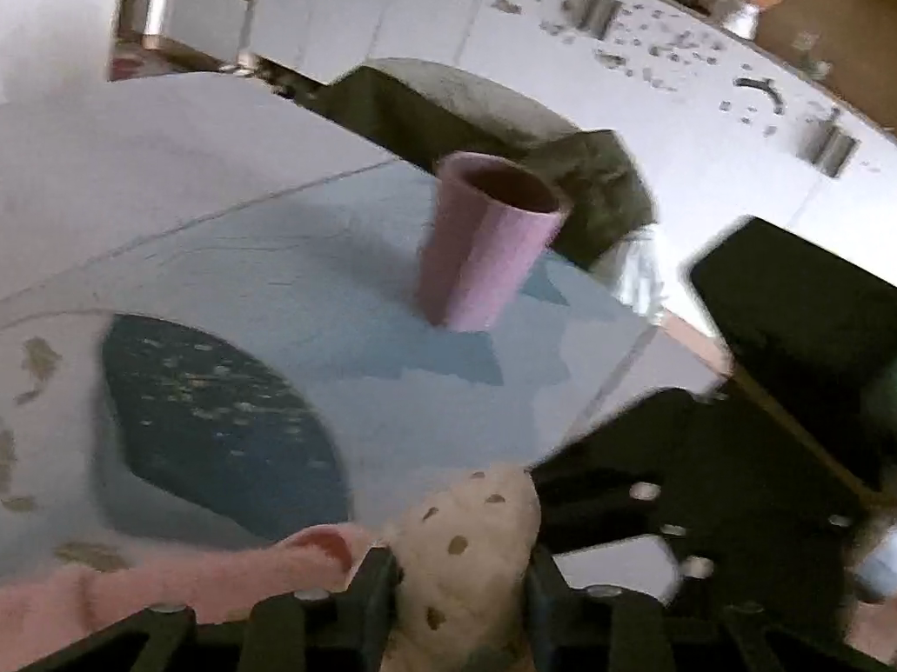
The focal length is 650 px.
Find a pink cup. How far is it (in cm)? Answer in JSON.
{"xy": [498, 216], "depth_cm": 36.5}
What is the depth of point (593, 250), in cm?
71.9
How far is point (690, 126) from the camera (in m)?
1.742
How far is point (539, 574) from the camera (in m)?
0.123
